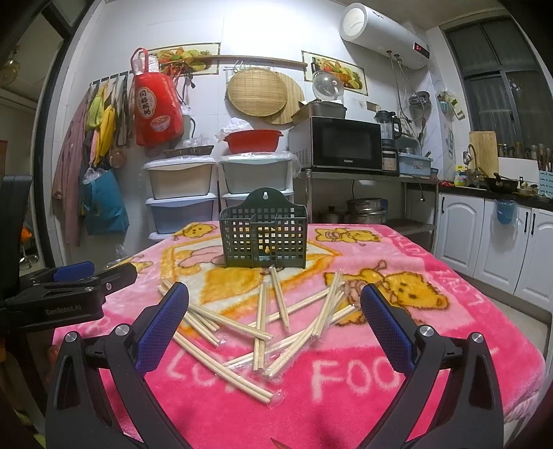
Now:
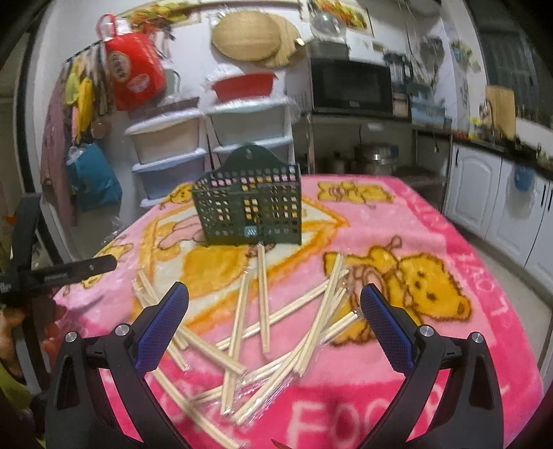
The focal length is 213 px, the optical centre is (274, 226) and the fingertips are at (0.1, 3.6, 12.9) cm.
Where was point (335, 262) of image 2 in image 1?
[333, 277]
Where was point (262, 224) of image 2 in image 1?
[273, 251]
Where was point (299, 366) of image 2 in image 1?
[315, 332]
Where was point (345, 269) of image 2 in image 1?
[342, 281]
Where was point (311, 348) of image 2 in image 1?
[322, 322]
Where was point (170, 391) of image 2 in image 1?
[204, 359]
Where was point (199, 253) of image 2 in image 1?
[219, 271]
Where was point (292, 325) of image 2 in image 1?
[304, 314]
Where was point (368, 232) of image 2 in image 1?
[359, 259]
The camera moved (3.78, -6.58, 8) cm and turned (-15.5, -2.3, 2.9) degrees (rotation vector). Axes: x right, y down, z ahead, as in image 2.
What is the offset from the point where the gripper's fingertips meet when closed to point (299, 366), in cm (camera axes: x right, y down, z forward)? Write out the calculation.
Match in image 1: (315, 332)
Lens distortion: too large to triangulate
Estimated depth ~ 15.2 cm
Right of the camera ~ 2.1 cm
Down from the camera ~ 11.9 cm
From the fingertips = (right, down, depth) - fingertips = (2.1, 11.9, 15.2) - (0.1, 3.6, 12.9) = (2.0, 8.3, 2.3) cm
Between the fingers? no
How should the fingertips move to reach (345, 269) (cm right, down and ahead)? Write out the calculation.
Match in image 1: (342, 281)
Lens distortion: small
Corrected for the turn = (342, 281) rotated by (15.5, 2.3, -2.9) degrees = (351, 219)
Shift in y = 219 - 269 = -50 px
Pixels from centre = 219 - 226 = -7 px
Depth = (focal length * move down - pixels from centre * move ahead) / shift = (213 * (-6.58) - (-7) * 8) / (-50) = (-1401.54 - (-56)) / (-50) = -1345.54 / (-50) = 26.9 cm
Right of the camera ~ 9.4 cm
Down from the camera ~ 5.7 cm
From the fingertips = (right, down, depth) - fingertips = (9.4, 5.7, 26.9) - (0.1, 3.6, 12.9) = (9.3, 2.1, 14.0) cm
Between the fingers? no
